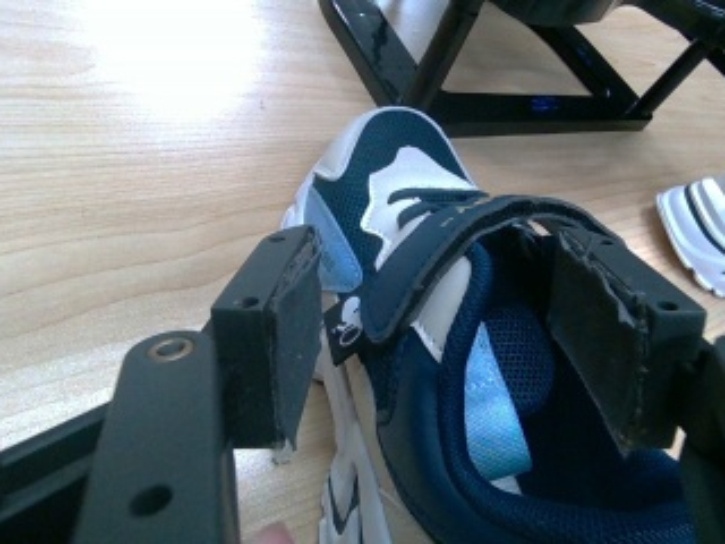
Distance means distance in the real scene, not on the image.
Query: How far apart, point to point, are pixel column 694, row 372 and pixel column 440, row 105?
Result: About 25 centimeters.
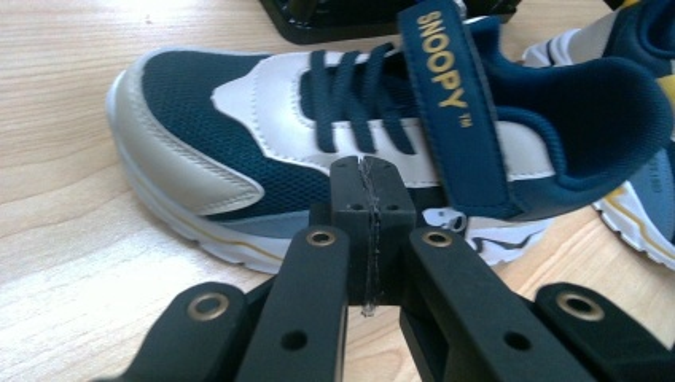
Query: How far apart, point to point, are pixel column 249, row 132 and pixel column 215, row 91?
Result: About 2 centimeters.
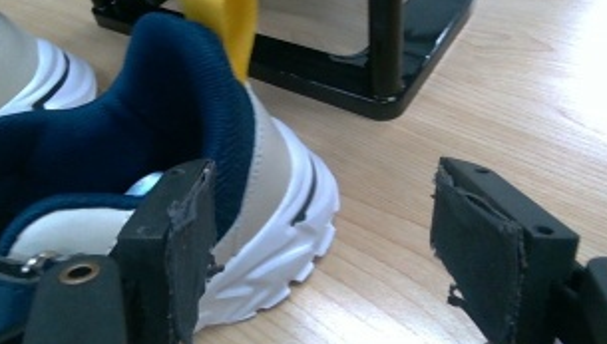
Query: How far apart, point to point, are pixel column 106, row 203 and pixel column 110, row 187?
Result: About 6 centimeters.
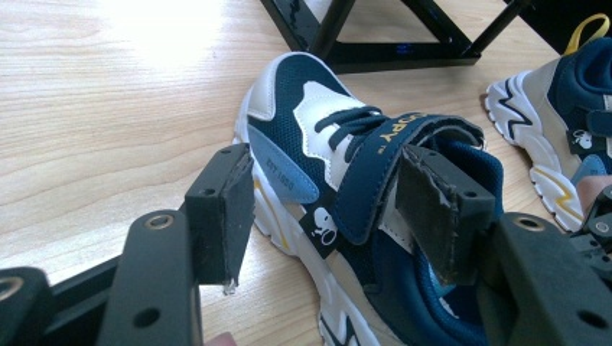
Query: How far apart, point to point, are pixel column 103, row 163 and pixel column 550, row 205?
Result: About 36 centimeters.
